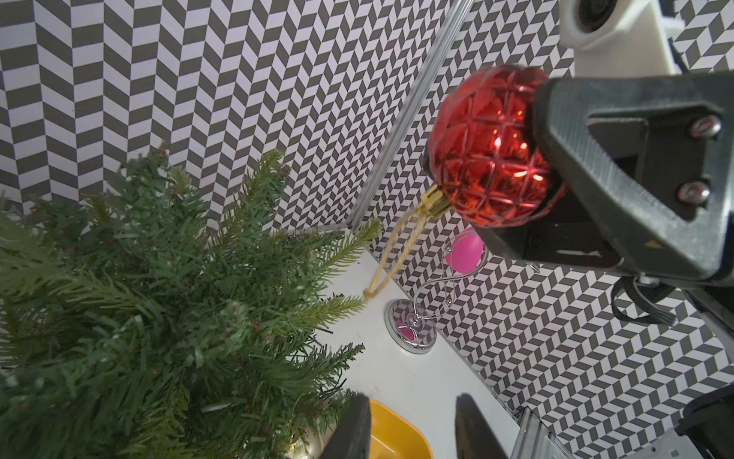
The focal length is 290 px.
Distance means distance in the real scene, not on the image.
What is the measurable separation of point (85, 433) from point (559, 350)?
78.7 centimetres

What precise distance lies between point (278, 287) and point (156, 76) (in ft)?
1.222

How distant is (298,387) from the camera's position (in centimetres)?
17.7

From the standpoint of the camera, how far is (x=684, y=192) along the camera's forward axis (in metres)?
0.090

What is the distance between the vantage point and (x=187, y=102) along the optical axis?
1.412 feet

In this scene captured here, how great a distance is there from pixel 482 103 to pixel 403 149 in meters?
0.724

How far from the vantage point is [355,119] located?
0.677m

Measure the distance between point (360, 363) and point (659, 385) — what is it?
2.027 ft

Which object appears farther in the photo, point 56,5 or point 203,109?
point 203,109

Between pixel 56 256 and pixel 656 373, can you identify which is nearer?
pixel 56 256

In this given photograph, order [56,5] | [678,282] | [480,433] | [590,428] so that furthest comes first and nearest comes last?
[590,428] → [56,5] → [678,282] → [480,433]

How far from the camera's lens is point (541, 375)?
674mm

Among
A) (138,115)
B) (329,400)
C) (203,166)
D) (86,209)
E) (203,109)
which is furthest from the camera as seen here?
(203,166)

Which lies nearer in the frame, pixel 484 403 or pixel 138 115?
pixel 138 115

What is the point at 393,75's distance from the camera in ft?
2.190

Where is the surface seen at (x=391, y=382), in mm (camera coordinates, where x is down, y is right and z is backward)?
(299, 53, -593)

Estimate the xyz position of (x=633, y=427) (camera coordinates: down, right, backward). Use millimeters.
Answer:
(406, 585, -581)

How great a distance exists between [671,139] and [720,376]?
743 millimetres

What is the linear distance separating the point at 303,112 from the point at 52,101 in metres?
0.326

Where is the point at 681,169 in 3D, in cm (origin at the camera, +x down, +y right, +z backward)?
(-2.0, 11.0, -9.2)

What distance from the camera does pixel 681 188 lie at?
3.59 inches

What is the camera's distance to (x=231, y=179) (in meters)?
0.559

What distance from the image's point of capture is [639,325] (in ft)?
1.785
